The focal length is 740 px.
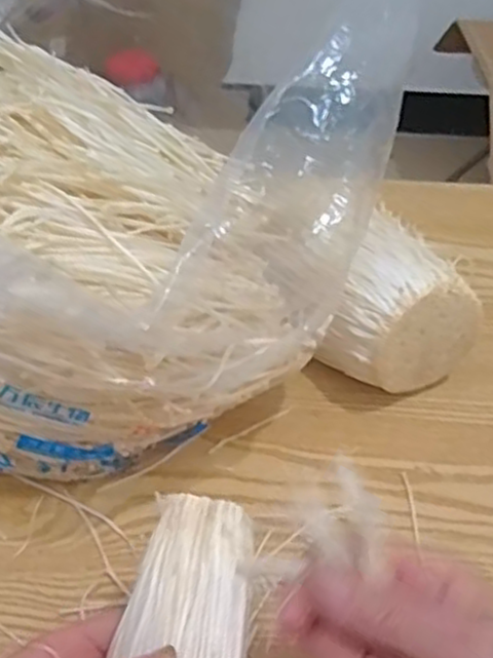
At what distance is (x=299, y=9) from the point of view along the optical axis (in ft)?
6.58

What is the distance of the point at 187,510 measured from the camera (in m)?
0.29

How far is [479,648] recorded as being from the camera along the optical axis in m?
0.24

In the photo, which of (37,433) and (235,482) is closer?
(37,433)

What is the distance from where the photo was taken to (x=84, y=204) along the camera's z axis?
1.141 ft

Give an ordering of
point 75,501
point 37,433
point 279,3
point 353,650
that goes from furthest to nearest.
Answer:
1. point 279,3
2. point 75,501
3. point 37,433
4. point 353,650

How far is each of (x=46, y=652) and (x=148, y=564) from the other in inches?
1.91

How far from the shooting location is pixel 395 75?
2143mm

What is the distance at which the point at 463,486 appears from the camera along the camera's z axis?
42.6 centimetres

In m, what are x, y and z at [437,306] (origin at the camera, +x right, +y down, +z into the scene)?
(0.107, -0.013, 0.429)

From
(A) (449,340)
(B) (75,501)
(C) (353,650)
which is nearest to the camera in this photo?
(C) (353,650)

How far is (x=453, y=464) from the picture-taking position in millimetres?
438

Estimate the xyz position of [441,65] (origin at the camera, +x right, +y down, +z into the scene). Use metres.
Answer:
(0.538, -0.736, 2.109)

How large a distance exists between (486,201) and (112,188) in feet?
1.29

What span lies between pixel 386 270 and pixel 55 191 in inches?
7.53

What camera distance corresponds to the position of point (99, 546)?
380mm

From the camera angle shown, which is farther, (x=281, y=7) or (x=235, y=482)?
(x=281, y=7)

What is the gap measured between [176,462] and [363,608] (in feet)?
0.61

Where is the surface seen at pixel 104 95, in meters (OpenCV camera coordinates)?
(-0.080, -0.131, 0.411)

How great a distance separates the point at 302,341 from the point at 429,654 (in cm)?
18.5

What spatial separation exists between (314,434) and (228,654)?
191 millimetres

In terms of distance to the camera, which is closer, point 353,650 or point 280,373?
point 353,650

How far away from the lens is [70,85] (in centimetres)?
40.8
